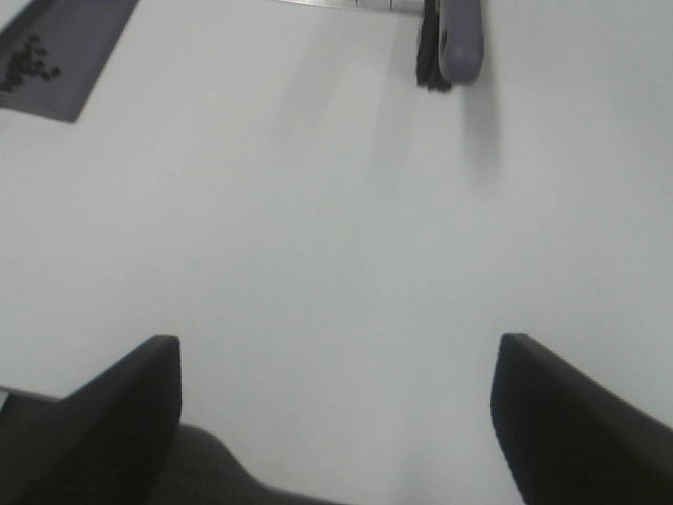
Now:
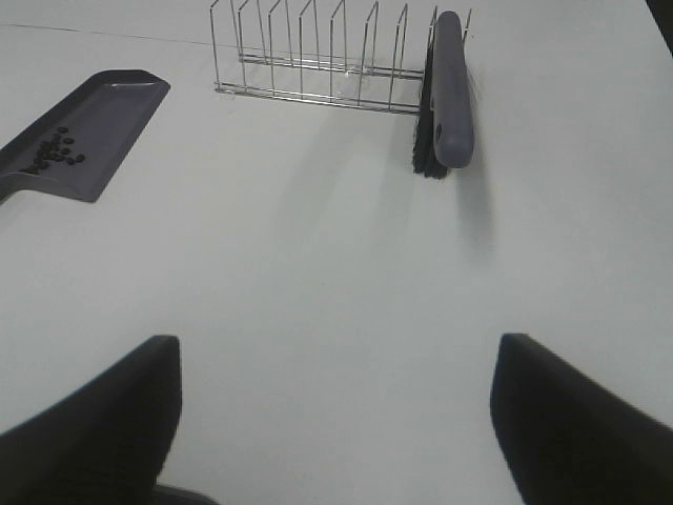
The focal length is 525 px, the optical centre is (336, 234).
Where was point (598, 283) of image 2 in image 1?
[607, 207]
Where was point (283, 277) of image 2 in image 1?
[278, 204]
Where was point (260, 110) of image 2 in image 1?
[248, 13]
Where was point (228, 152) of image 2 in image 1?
[215, 62]
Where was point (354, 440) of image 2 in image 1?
[352, 370]
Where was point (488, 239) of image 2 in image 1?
[494, 160]
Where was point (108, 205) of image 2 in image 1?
[91, 126]
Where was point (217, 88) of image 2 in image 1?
out of view
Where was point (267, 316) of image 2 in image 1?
[262, 246]
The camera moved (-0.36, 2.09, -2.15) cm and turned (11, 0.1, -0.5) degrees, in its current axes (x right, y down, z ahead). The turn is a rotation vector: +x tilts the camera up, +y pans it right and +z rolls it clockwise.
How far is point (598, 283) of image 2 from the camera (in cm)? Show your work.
In image 1: (607, 207)
Lens distortion: small
Corrected for the turn = (607, 207) rotated by (-11, -0.1, 0.5) degrees = (608, 311)
Disparity in y = 311 - 283 = 28 px
Pixels from centre = 311 - 234 = 77 px
Depth = (focal length × move down - pixels from centre × move ahead) / disparity = (525 × 2.09 - 77 × (-2.15)) / 28 = (1097.25 - (-165.55)) / 28 = 1262.8 / 28 = 45.1 cm
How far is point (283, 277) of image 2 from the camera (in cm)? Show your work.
In image 1: (278, 204)
Lens distortion: small
Corrected for the turn = (278, 204) rotated by (-11, -0.1, 0.5) degrees = (276, 305)
Disparity in y = 305 - 277 = 28 px
Pixels from centre = 305 - 234 = 71 px
Depth = (focal length × move down - pixels from centre × move ahead) / disparity = (525 × 2.09 - 71 × (-2.15)) / 28 = (1097.25 - (-152.65)) / 28 = 1249.9 / 28 = 44.6 cm
